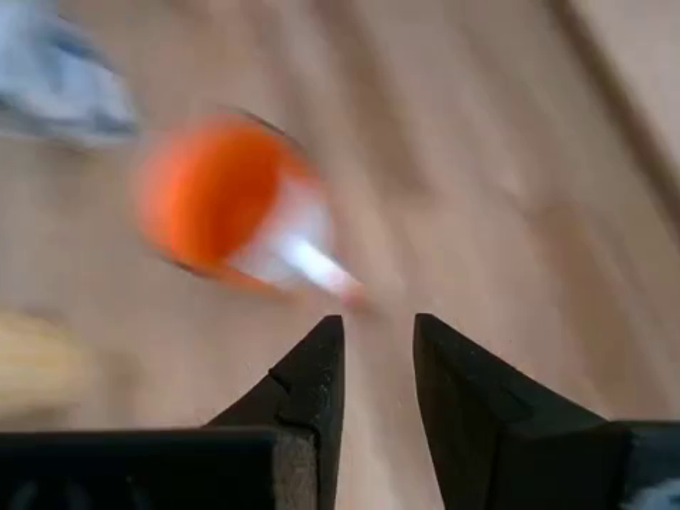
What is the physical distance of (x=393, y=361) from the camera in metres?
0.29

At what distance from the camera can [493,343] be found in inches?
11.14

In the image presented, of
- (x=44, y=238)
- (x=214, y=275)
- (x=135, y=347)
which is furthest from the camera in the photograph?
(x=44, y=238)

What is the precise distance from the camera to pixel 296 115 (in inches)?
13.75

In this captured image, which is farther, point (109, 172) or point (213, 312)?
point (109, 172)

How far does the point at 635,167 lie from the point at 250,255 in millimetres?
249

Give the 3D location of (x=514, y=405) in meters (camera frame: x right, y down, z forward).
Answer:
(0.024, 0.021, 0.064)

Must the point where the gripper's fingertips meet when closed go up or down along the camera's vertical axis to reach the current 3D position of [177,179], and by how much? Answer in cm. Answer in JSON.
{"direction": "up", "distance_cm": 6.1}

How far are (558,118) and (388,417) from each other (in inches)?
8.95

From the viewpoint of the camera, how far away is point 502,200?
0.996 feet

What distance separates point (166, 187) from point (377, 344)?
159 mm

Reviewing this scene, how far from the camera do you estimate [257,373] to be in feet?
1.01

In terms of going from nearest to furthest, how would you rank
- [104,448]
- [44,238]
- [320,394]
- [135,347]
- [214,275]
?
[104,448], [320,394], [214,275], [135,347], [44,238]

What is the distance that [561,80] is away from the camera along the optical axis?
0.32 meters

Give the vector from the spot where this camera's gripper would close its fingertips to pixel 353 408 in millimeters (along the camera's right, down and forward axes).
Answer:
(-2, 78, 181)

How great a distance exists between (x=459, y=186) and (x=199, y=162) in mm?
169

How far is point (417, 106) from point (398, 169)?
1.95 inches

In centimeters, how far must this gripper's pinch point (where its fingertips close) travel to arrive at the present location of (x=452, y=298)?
19.6

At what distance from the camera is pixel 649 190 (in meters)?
0.29

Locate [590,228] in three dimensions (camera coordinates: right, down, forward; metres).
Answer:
(0.157, -0.016, 0.288)

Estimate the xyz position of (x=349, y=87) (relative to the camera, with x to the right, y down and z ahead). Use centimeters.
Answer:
(0.7, -12.7, 34.7)

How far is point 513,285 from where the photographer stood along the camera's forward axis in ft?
0.95

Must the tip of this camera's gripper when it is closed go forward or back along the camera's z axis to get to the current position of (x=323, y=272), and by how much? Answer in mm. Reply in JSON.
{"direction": "forward", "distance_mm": 126}

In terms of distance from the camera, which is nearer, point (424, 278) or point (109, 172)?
point (424, 278)

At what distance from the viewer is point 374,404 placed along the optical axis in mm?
288

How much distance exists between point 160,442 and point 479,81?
0.34m

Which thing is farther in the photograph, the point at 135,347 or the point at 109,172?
the point at 109,172
